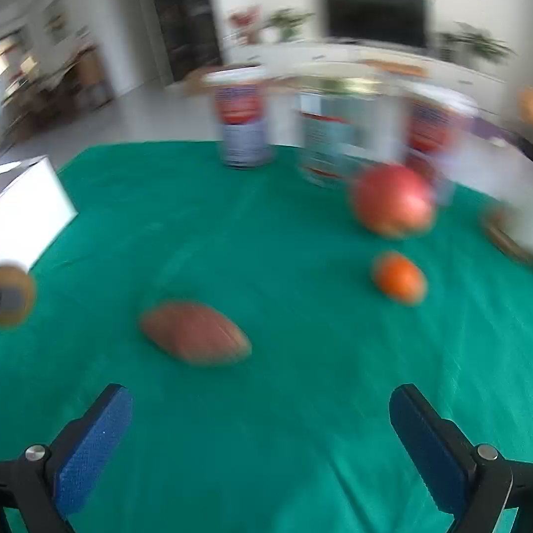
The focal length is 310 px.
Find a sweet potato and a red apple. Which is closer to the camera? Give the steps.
Sweet potato: pixel (197, 332), depth ≈ 17.2 cm
Red apple: pixel (394, 201), depth ≈ 20.4 cm
Depths: 17.2 < 20.4
Closer: sweet potato
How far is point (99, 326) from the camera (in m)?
0.22
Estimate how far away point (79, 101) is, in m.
2.80
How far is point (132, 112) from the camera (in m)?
2.33
